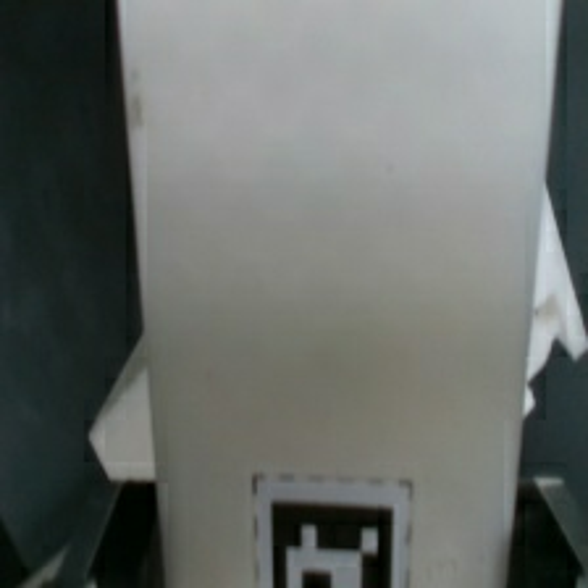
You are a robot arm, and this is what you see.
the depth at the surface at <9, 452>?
About 10.8 inches.
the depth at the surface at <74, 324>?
About 10.1 inches.
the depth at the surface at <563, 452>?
About 10.1 inches.
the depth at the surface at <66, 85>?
About 9.1 inches.
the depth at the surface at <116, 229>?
About 9.6 inches.
